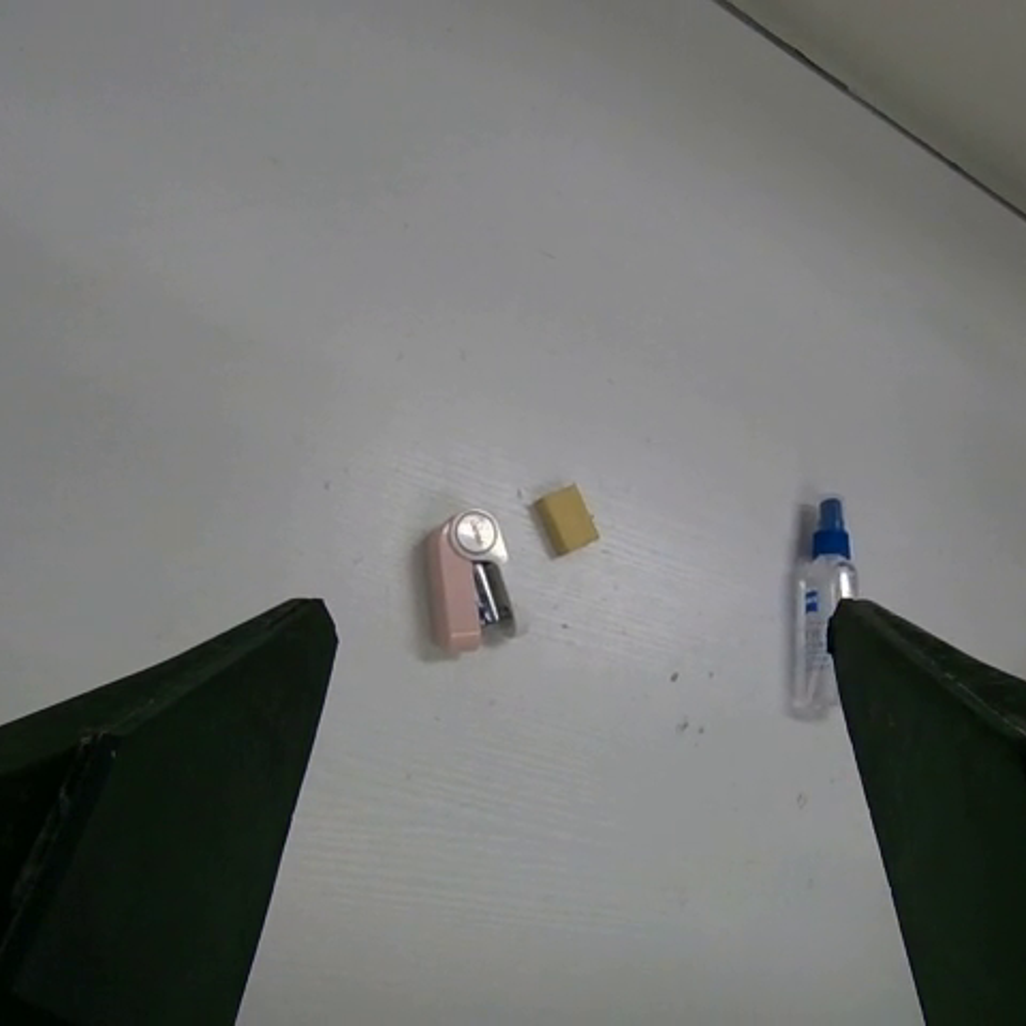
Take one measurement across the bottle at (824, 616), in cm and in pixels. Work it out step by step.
Actual span ≈ 13.3 cm
Edges: (820, 715), (831, 498)
Span in pixels = √((831 − 820)² + (715 − 498)²) = 217 px
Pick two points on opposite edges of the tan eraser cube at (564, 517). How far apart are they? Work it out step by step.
Actual span ≈ 3.2 cm
Edges: (553, 491), (579, 548)
Span in pixels = √((579 − 553)² + (548 − 491)²) = 63 px
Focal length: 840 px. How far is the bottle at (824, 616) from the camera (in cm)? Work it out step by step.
Distance = focal length × actual span / span in pixels = 840 × 13.3 / 217 = 51.5 cm
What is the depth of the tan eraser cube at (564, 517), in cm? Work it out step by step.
Distance = focal length × actual span / span in pixels = 840 × 3.2 / 63 = 42.7 cm
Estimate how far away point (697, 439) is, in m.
0.50
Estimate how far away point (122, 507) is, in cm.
35.0
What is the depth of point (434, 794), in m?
0.38
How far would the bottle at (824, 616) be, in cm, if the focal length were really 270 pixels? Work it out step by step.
Distance = focal length × actual span / span in pixels = 270 × 13.3 / 217 = 16.5 cm
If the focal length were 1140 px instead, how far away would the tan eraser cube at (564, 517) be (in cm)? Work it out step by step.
Distance = focal length × actual span / span in pixels = 1140 × 3.2 / 63 = 57.9 cm
